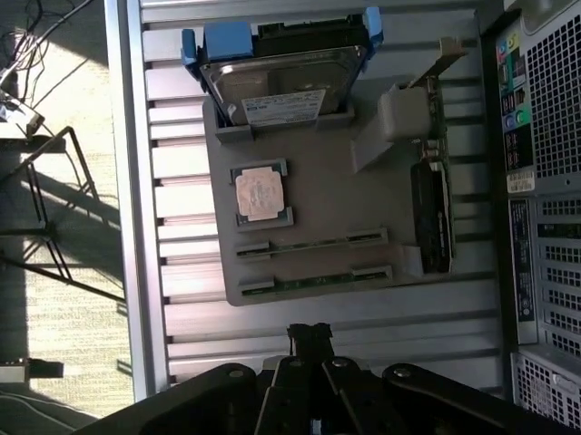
The expansion card at pixel (431, 208) is not as close as the processor chip at pixel (256, 192) to which side edge of the photo, left or right?
Answer:
Left.
Told to pick the object farther left in the photo, which should the robot choose: the expansion card at pixel (431, 208) or the processor chip at pixel (256, 192)?
Answer:
The processor chip.
